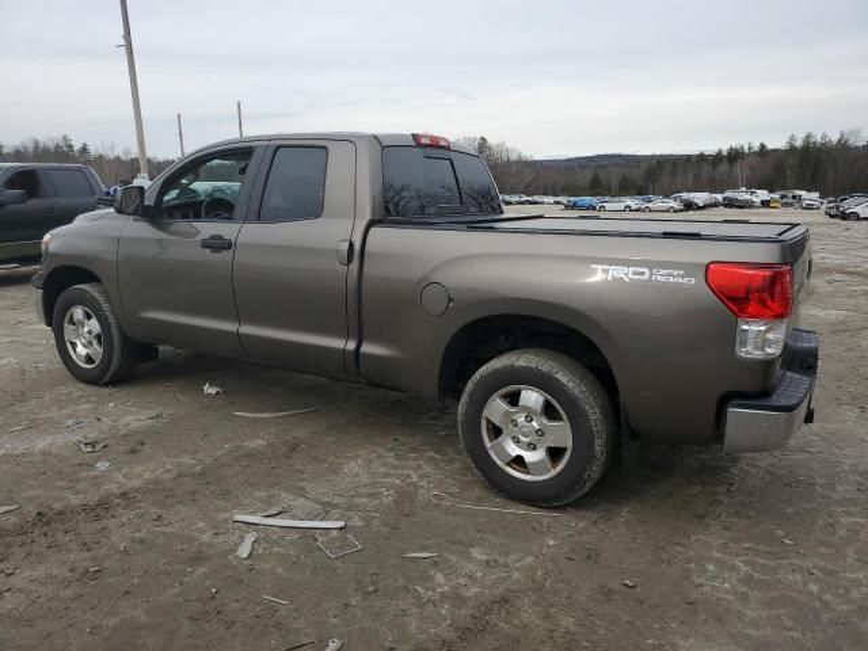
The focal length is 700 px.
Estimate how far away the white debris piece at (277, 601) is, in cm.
279.5
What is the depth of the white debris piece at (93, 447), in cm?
440.2
